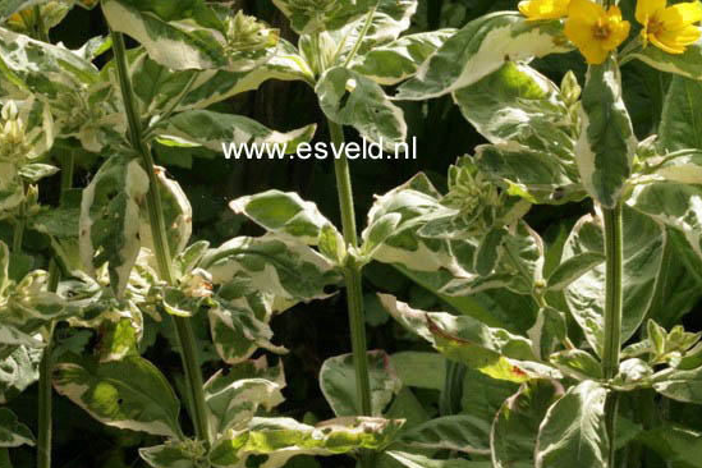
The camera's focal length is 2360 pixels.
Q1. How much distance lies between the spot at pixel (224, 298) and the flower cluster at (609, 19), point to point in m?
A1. 0.26 m

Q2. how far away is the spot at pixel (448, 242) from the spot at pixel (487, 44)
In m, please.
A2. 0.13 m

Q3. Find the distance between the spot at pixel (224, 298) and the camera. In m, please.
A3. 1.21 m

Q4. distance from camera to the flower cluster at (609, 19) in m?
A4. 1.10 m

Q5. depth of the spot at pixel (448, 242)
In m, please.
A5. 1.21 m

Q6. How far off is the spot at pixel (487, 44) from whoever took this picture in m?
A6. 1.13 m

